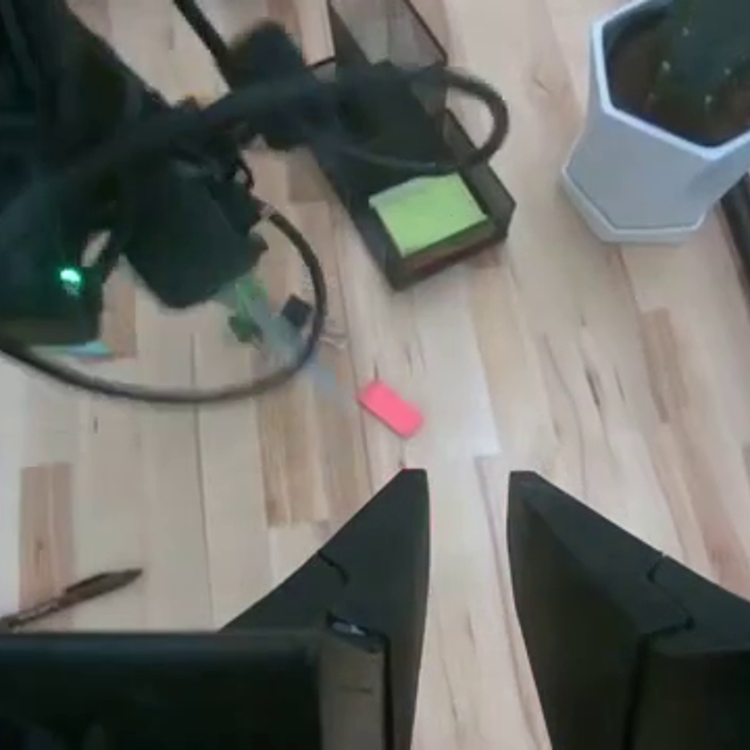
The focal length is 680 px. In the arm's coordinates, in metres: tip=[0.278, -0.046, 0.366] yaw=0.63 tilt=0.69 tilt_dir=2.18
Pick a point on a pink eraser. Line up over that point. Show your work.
Pink eraser: at (390, 407)
Going straight down, the gripper lands at: (411, 581)
Gap right in the image ≈ -0.015 m
Gap up in the image ≈ 0.125 m
Image right, in the arm's axes = (cos(yaw), sin(yaw)) = (cos(0.63), sin(0.63)) = (0.808, 0.589)
Image up, in the arm's axes = (-sin(yaw), cos(yaw)) = (-0.589, 0.808)
Move = gap right × image right + gap up × image up = -0.015 × (0.808, 0.589) + 0.125 × (-0.589, 0.808) = (-0.086, 0.092) m
New position = tip + move = (0.278, -0.046) + (-0.086, 0.092) = (0.192, 0.046) m
Length of the move = √((-0.086)² + 0.092²) = 0.126 m
Already lined up (within 0.02 m)? 0.126 ≥ 0.02, so no
